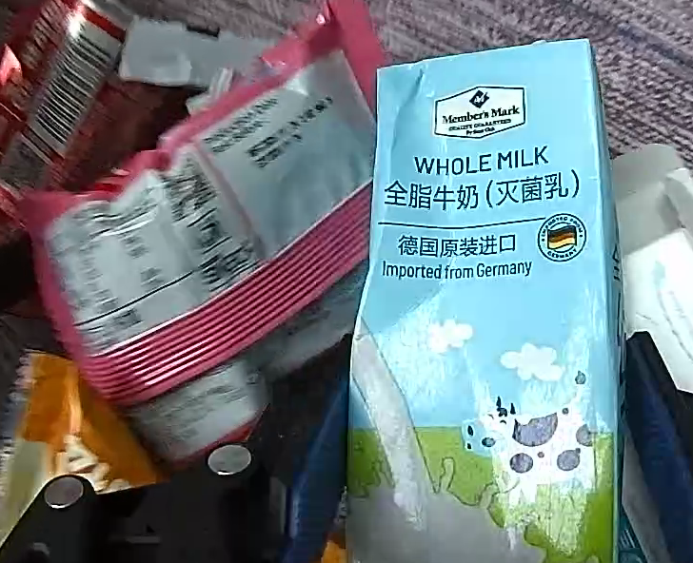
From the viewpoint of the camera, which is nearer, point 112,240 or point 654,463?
point 654,463

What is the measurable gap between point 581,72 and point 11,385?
216mm

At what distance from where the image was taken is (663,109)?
0.498 feet

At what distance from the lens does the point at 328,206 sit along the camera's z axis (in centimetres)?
12.2

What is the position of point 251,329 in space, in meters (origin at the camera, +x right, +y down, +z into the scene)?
(-0.020, 0.010, 0.121)

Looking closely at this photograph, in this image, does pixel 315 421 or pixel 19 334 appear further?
pixel 19 334

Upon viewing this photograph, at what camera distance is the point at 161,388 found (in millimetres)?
120

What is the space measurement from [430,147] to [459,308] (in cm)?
3.1

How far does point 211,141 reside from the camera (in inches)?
4.56

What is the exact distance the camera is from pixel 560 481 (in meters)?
0.089

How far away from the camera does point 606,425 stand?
0.286 feet

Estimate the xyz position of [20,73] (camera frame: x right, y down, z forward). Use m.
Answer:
(-0.094, -0.051, 0.137)

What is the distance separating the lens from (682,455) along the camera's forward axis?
0.074m

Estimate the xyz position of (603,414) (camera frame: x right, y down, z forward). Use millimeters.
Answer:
(41, 23, 88)

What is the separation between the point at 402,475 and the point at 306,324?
39 mm

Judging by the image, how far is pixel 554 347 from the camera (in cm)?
9.3

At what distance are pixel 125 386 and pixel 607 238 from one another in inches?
4.00

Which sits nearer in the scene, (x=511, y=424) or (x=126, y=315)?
(x=511, y=424)

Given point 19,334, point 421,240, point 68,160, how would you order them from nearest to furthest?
point 421,240, point 68,160, point 19,334

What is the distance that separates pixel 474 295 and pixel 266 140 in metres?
0.054

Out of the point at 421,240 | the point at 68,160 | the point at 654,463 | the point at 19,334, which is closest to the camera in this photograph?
the point at 654,463

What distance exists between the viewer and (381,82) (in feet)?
0.383
